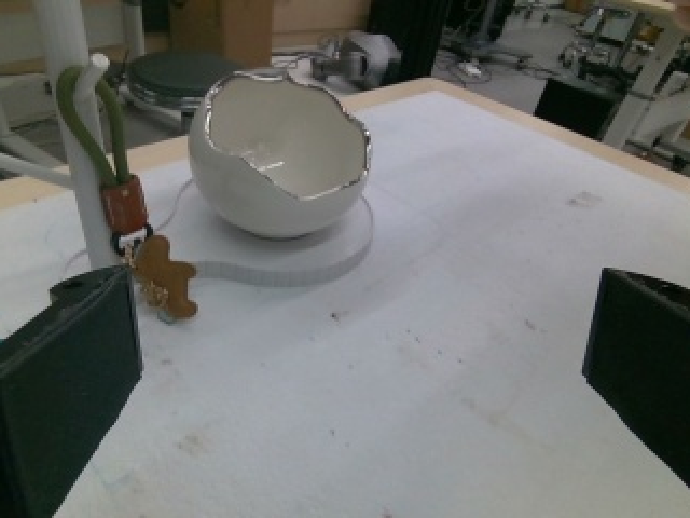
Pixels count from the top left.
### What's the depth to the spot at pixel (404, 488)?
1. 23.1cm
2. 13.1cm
1

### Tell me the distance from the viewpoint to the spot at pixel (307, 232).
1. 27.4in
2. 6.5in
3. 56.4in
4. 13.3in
4

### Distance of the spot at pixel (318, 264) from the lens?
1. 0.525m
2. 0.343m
2

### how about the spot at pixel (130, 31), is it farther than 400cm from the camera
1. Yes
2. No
2

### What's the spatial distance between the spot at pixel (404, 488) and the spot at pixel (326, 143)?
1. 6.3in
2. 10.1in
2

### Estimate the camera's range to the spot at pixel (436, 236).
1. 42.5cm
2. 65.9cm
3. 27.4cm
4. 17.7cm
1

